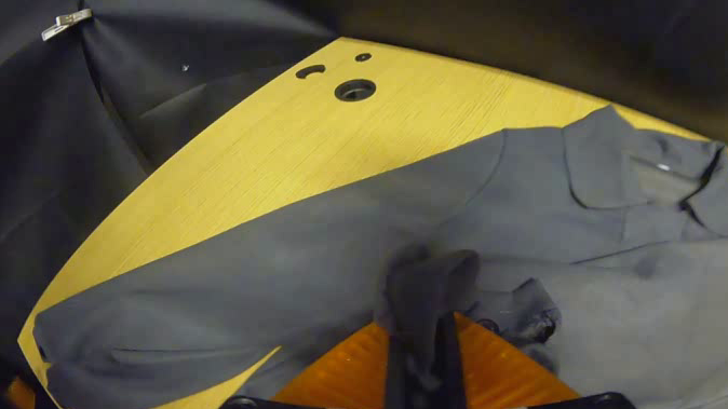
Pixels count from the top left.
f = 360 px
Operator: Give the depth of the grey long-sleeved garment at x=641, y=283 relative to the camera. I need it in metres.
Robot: 0.191 metres.
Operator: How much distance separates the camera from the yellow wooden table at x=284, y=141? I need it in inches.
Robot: 14.8 inches.
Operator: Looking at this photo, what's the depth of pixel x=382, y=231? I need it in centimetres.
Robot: 27.6 centimetres.
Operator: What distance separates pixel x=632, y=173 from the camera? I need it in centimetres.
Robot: 25.4 centimetres.
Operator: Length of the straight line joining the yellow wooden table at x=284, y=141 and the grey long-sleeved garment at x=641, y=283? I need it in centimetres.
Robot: 37.7 centimetres.
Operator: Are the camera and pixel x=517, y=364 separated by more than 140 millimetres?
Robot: No.
